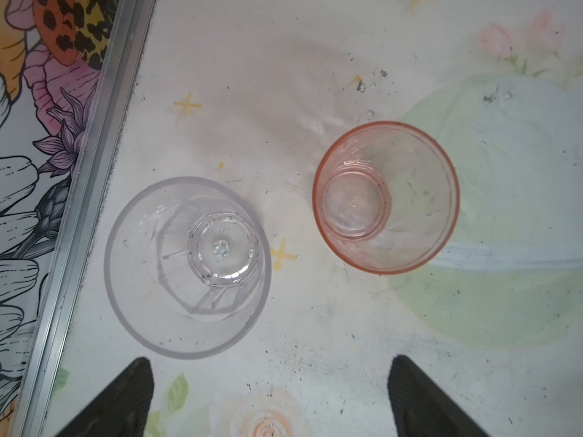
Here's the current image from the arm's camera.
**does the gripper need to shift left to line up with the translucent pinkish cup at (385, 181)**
No.

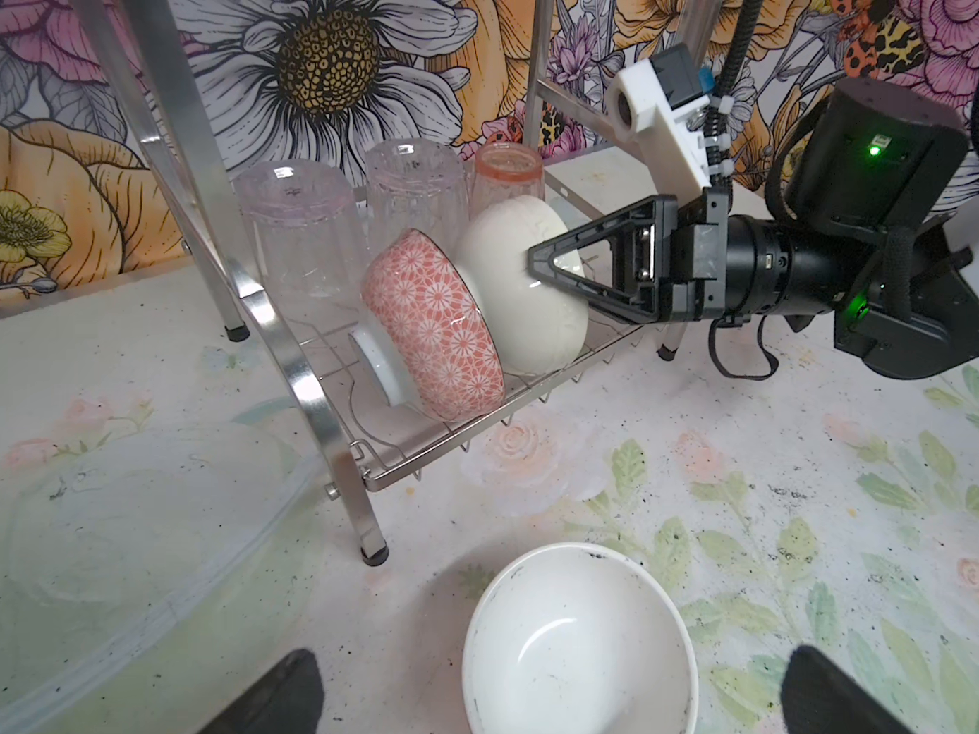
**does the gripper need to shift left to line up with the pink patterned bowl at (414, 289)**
Yes.

